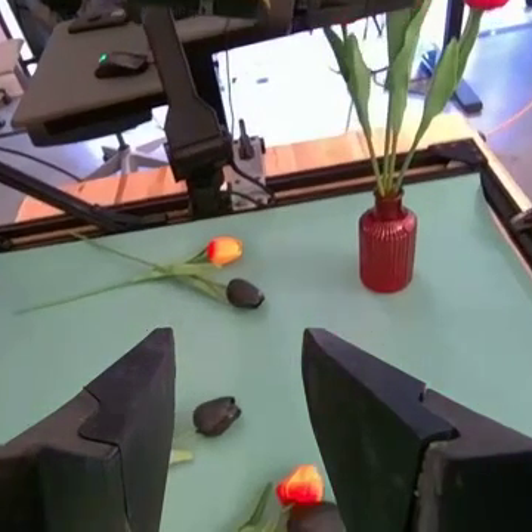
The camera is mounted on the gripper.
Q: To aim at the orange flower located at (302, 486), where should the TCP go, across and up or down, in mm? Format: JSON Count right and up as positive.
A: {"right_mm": 70, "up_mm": -258}
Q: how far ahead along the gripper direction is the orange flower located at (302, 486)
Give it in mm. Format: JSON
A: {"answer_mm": 213}
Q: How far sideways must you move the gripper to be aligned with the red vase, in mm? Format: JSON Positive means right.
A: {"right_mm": 179}
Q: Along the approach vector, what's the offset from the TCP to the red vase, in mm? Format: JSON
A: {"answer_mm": 387}
